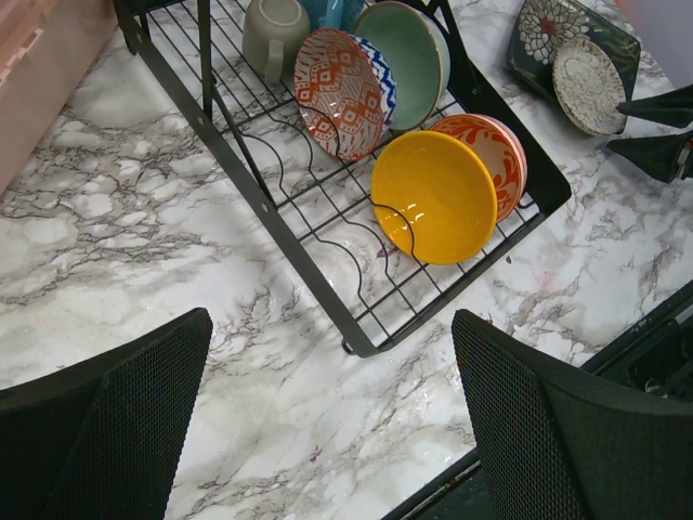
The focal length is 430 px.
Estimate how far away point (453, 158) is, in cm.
35.7
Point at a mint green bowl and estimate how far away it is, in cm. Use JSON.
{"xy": [413, 46], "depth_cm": 39.4}
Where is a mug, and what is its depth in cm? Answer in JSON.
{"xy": [277, 24], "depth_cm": 38.8}
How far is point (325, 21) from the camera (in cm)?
40.0
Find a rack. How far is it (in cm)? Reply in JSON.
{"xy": [309, 195], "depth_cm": 43.0}
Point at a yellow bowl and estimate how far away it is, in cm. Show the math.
Position in the image: (429, 178)
Endpoints: (434, 132), (434, 263)
Apparent size = 263 − 132 = 131 px
Real size ≈ 12.3 cm
Distance = focal length × real size / apparent size = 430 × 12.3 / 131 = 40.4 cm
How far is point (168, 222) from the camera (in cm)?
38.5
